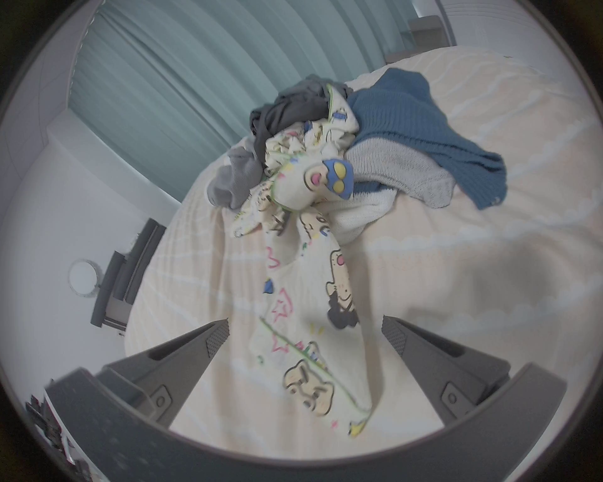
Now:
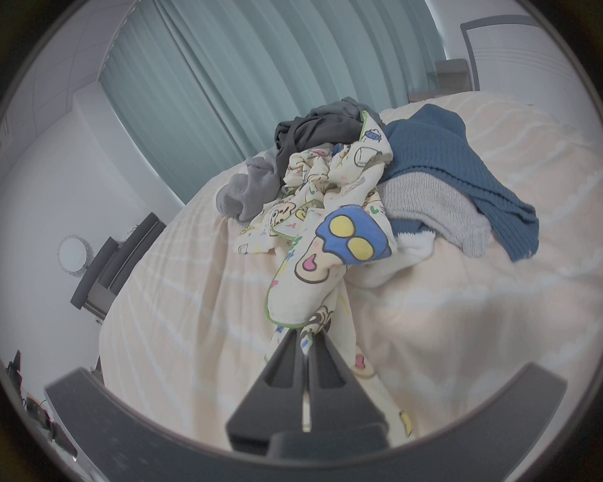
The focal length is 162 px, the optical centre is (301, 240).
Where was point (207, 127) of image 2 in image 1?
[188, 125]
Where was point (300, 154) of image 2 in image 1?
[274, 138]
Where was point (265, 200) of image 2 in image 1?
[251, 185]
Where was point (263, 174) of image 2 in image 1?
[245, 162]
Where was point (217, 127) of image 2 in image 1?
[197, 123]
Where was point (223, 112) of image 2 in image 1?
[201, 107]
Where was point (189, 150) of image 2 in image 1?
[174, 151]
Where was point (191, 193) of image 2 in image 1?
[184, 192]
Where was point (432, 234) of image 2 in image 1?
[393, 192]
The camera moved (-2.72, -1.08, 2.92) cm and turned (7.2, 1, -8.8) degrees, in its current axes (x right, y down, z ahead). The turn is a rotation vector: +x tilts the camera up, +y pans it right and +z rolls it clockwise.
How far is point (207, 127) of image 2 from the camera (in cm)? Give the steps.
Same point in image 1: (188, 125)
Lens distortion: too large to triangulate
Depth by eye ~ 119.0 cm
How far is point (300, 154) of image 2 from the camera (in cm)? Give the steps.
Same point in image 1: (274, 138)
Lens distortion: too large to triangulate
Depth by eye ~ 24.7 cm
